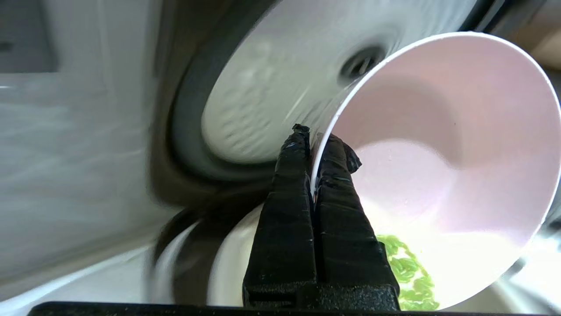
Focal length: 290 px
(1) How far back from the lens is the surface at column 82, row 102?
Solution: 0.284 m
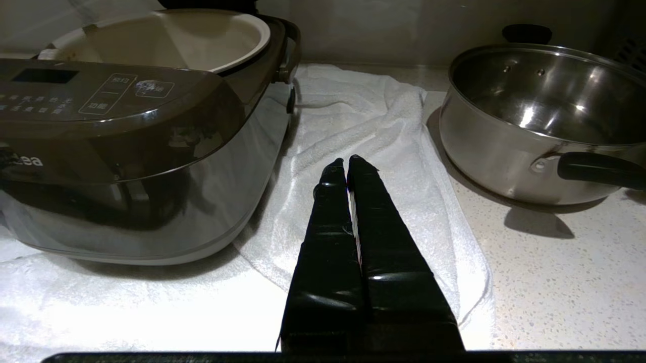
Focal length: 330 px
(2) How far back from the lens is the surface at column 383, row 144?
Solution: 0.471 m
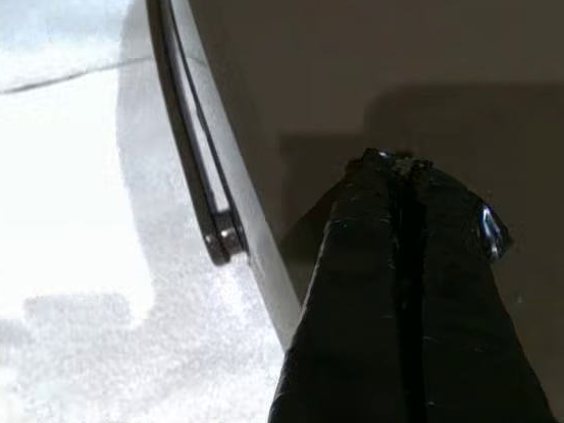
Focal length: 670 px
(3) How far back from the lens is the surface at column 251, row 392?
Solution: 0.349 m
